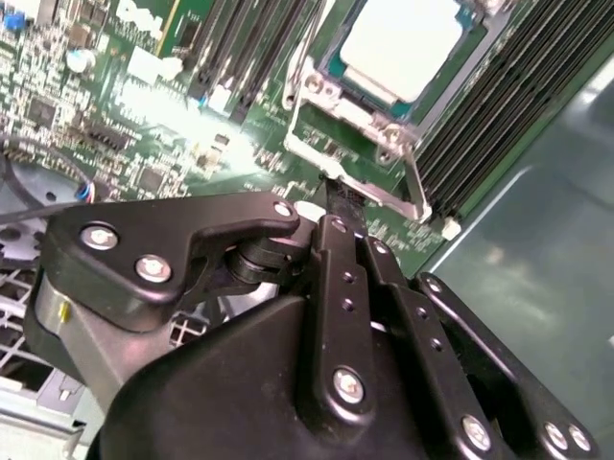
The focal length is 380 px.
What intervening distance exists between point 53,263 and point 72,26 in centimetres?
14.7

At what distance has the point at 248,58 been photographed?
17.2 cm

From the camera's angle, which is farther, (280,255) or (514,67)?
(514,67)

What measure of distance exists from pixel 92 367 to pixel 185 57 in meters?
0.140

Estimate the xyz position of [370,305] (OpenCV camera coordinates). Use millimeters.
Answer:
(18, 22, 107)

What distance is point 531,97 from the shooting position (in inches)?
7.26

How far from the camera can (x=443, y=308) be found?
0.357 ft

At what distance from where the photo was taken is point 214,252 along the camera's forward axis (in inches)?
3.79

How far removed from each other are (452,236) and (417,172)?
4.1 cm

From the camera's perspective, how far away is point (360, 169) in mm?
203

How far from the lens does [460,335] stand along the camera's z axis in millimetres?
104

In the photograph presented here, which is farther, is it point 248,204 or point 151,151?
point 151,151

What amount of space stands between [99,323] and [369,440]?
5.1 cm

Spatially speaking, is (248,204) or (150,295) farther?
(248,204)

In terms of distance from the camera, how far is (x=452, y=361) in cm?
8.1

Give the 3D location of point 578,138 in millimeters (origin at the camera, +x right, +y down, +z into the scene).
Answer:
(128, -42, 176)

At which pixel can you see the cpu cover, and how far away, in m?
(350,107), 0.181 m

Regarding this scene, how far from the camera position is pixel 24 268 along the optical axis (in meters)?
0.214
